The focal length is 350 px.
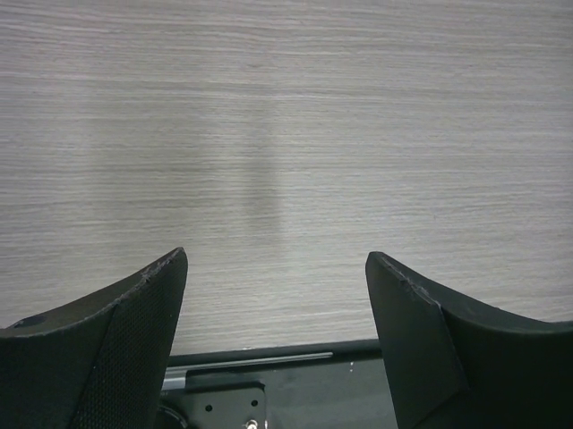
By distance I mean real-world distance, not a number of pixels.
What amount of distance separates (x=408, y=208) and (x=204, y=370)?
237 mm

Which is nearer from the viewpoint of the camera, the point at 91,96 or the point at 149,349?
the point at 149,349

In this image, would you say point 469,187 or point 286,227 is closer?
point 286,227

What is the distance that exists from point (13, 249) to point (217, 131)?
185 mm

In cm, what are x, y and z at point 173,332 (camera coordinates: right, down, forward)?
(-4.2, 4.3, 13.0)

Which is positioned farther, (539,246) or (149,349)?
(539,246)

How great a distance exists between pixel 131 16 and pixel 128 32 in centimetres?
1.2

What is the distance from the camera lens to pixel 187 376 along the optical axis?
0.308m

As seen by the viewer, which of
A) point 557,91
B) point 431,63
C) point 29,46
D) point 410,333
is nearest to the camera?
point 410,333

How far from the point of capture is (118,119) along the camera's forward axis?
0.277 metres

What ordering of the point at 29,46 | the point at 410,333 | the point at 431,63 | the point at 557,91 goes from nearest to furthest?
the point at 410,333 < the point at 29,46 < the point at 431,63 < the point at 557,91

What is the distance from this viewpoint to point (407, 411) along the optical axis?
0.340ft

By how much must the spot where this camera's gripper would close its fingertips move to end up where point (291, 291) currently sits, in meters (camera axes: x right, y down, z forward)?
(0.007, 0.050, 0.167)

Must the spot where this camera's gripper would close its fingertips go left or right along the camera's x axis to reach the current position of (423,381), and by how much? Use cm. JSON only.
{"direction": "right", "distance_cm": 4.0}

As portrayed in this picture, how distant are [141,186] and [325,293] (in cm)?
18.5

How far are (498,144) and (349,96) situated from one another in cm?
15.7

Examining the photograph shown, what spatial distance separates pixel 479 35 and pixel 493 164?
0.121 metres

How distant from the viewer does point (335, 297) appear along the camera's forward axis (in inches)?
12.76

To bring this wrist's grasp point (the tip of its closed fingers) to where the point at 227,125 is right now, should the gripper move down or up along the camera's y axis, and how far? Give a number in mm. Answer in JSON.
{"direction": "up", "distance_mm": 94}

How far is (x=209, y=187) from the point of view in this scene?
0.294 m

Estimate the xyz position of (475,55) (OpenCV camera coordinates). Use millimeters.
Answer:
(176, -150, 324)

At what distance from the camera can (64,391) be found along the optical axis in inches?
2.53

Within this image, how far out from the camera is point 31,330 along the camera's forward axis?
67 millimetres

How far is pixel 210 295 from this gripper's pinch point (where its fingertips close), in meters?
0.174

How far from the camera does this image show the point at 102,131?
0.904ft

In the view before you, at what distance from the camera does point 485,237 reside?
1.135 feet

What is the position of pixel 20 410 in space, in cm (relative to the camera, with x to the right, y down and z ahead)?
(-4.4, 3.2, 5.7)
